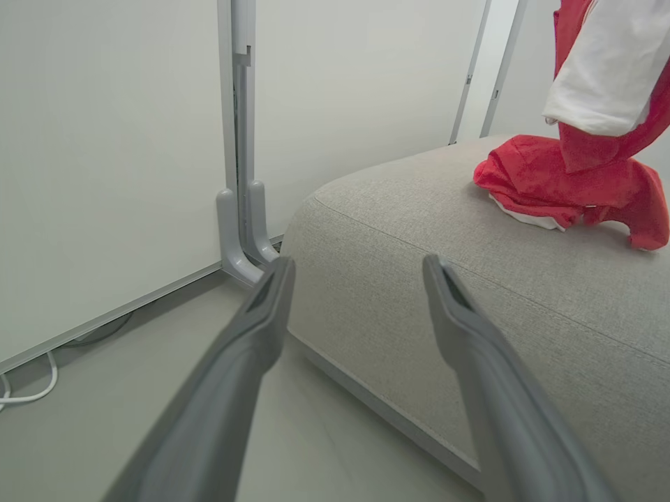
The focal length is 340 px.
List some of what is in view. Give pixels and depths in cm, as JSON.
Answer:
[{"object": "grey partition post", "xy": [240, 224], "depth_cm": 77.9}, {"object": "seat", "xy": [516, 307], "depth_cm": 31.1}, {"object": "hanging garment", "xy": [621, 63], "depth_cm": 23.1}]

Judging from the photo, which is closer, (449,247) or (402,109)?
(449,247)

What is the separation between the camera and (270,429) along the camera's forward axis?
53.8 cm

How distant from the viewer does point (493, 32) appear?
3.819ft

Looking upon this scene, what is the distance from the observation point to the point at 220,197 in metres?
0.69

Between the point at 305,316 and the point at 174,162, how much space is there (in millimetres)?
346

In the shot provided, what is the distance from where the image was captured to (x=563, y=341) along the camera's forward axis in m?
0.29

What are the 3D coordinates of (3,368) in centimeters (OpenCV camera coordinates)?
(-47.8, 17.0, 51.8)

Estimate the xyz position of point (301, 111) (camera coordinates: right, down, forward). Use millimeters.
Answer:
(-73, -316, 766)

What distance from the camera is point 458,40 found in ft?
3.85

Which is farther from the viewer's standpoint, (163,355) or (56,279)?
(163,355)

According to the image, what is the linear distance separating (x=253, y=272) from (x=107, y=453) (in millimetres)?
376

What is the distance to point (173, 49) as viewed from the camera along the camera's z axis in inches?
20.43

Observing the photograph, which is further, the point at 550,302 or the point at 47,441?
the point at 47,441

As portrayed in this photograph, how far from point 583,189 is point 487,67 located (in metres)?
1.14

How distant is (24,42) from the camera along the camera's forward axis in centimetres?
39.3

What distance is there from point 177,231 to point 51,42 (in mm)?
328

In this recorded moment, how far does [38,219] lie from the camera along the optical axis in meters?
0.48
